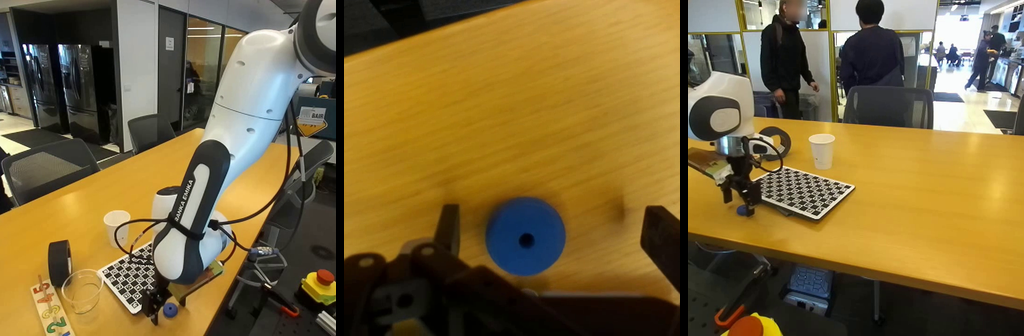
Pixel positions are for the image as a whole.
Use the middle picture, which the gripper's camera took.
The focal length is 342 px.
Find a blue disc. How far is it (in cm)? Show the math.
Location: (510, 233)
Opposite edges: (485, 236), (565, 236)
Size in pixels = 565 − 485 = 80 px
True size ≈ 3.8 cm
Depth = focal length × true size ÷ size in pixels = 342 × 3.8 ÷ 80 = 16.2 cm
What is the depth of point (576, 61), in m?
0.16
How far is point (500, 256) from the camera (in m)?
0.16
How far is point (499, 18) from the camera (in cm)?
15.0
